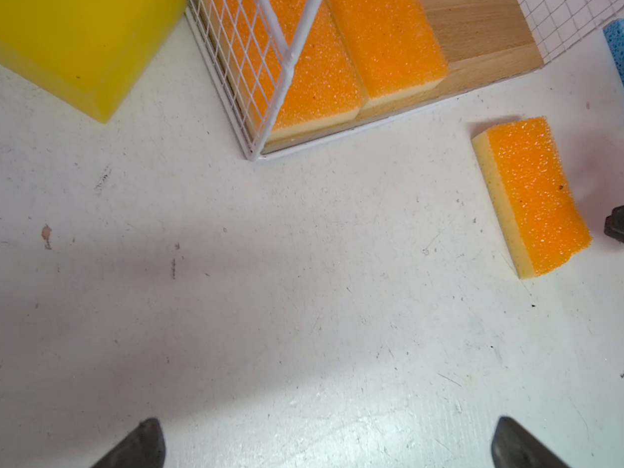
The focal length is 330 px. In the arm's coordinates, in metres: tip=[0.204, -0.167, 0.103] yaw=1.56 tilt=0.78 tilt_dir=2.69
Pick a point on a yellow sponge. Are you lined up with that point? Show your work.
Yellow sponge: pixel (73, 20)
Where the gripper would land, going straight down: (254, 390)
Error right in the picture ~ -0.095 m
Error up in the picture ~ 0.159 m
Picture right, in the arm's axes = (cos(yaw), sin(yaw)) = (cos(1.56), sin(1.56)) = (0.011, 1.000)
Picture up, in the arm's axes = (-sin(yaw), cos(yaw)) = (-1.000, 0.011)
Move = error right * picture right + error up * picture up = -0.095 * (0.011, 1.000) + 0.159 * (-1.000, 0.011) = (-0.160, -0.093) m
Goal = tip + move = (0.204, -0.167) + (-0.160, -0.093) = (0.044, -0.260) m
Distance to move = sqrt((-0.160)**2 + (-0.093)**2) = 0.185 m
Lined up (within 0.02 m)? 0.185 >= 0.02, so no
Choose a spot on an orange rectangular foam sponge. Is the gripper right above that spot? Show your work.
Orange rectangular foam sponge: pixel (541, 222)
Where the gripper would land, going straight down: (254, 390)
Error right in the picture ~ 0.216 m
Error up in the picture ~ 0.105 m
Picture right, in the arm's axes = (cos(yaw), sin(yaw)) = (cos(1.56), sin(1.56)) = (0.011, 1.000)
Picture up, in the arm's axes = (-sin(yaw), cos(yaw)) = (-1.000, 0.011)
Move = error right * picture right + error up * picture up = 0.216 * (0.011, 1.000) + 0.105 * (-1.000, 0.011) = (-0.103, 0.217) m
Goal = tip + move = (0.204, -0.167) + (-0.103, 0.217) = (0.101, 0.050) m
Distance to move = sqrt((-0.103)**2 + 0.217**2) = 0.240 m
Lined up (within 0.02 m)? 0.240 >= 0.02, so no
